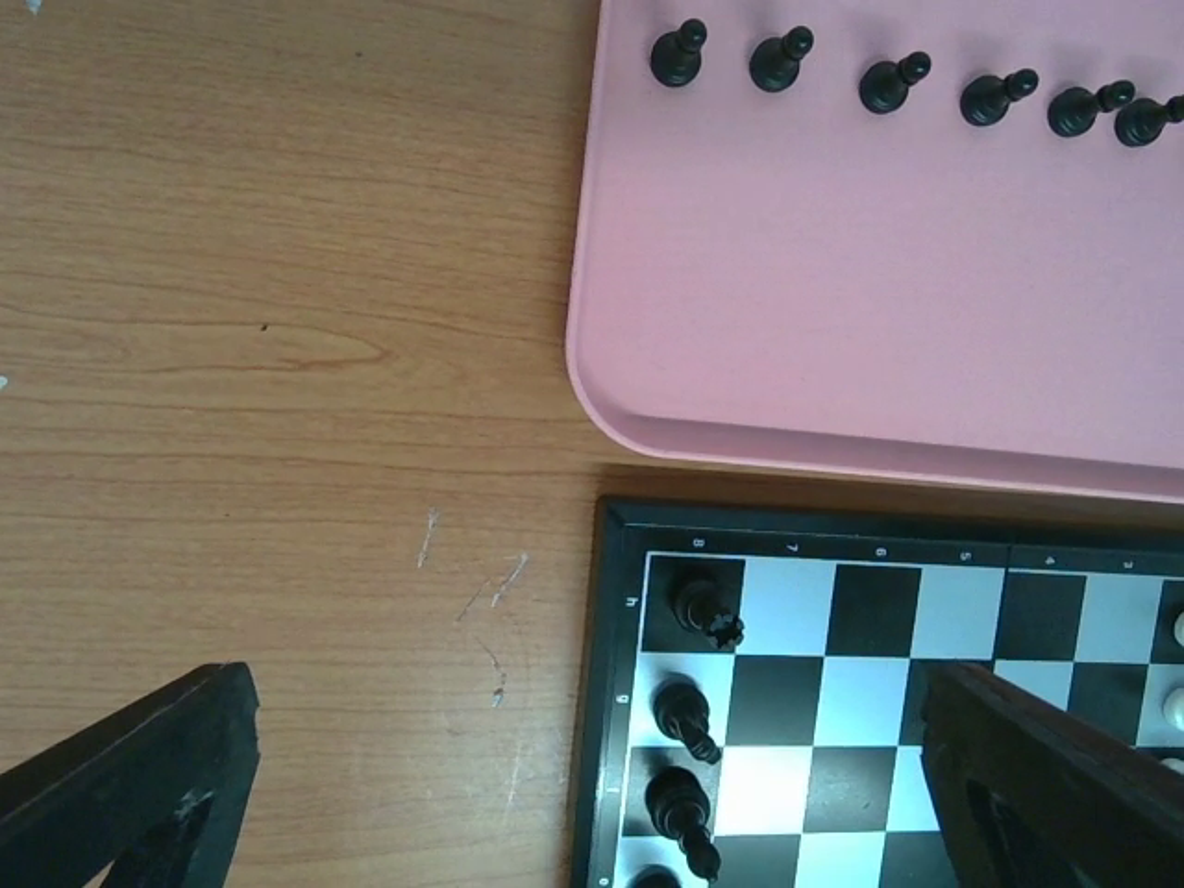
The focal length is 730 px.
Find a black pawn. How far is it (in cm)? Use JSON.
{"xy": [676, 60], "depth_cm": 21.6}
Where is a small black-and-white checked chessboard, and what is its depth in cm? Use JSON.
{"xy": [844, 602], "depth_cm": 23.8}
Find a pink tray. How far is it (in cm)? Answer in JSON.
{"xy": [824, 285], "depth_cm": 24.0}
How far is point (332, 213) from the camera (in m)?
0.216
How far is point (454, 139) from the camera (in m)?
0.219
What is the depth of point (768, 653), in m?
0.236
